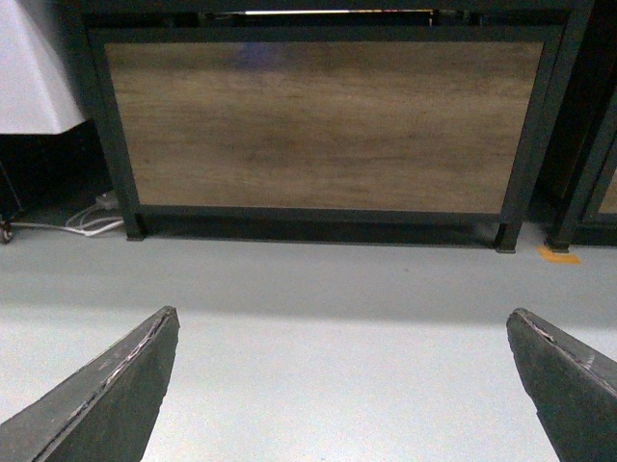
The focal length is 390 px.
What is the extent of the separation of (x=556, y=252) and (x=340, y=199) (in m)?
0.625

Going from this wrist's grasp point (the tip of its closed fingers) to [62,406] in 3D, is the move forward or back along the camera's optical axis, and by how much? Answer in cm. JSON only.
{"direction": "back", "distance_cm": 3.5}

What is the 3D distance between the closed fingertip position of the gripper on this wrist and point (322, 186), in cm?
90.3

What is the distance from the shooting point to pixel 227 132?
0.937 metres

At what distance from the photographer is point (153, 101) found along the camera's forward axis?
0.908 metres

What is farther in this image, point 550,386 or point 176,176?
point 176,176

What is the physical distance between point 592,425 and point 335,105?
2.865 ft

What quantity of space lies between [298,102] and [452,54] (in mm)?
348

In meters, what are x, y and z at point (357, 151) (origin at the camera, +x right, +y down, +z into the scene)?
(0.119, -0.206, 0.938)

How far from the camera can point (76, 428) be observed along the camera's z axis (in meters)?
0.063

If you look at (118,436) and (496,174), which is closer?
(118,436)

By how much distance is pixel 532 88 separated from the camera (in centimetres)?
83.7

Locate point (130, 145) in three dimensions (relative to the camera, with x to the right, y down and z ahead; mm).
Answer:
(-456, -231, 977)

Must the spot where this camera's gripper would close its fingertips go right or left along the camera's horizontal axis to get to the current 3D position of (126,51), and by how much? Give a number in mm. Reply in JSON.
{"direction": "left", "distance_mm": 417}

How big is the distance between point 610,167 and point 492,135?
330 mm

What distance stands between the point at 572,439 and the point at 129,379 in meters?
0.092

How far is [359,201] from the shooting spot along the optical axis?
1.010 metres

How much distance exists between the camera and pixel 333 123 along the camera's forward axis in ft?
2.975

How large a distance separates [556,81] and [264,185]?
713 millimetres

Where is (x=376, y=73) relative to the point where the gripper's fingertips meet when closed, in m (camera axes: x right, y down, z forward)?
(0.141, -0.379, 0.738)

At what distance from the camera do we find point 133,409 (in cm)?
7.9

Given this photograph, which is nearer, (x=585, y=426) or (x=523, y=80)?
(x=585, y=426)

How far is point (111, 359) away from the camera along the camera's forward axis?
0.077m

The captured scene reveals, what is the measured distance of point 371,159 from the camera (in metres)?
0.946

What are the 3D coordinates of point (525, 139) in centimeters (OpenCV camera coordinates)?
(51.1, -22.8, 89.6)
